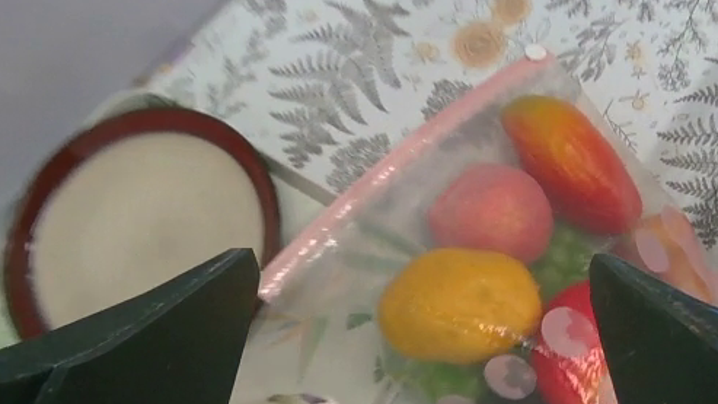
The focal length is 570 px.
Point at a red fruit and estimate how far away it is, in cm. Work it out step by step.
Position in the image: (589, 185)
Endpoints: (521, 96), (624, 230)
Apparent size = sqrt((624 - 521)^2 + (230 - 96)^2) = 169 px
Real size ≈ 11.1 cm
Depth = focal length * real size / apparent size = 570 * 11.1 / 169 = 37.4 cm
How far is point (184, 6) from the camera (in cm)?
45.6
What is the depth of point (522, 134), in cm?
37.7
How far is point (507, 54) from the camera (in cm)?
44.0
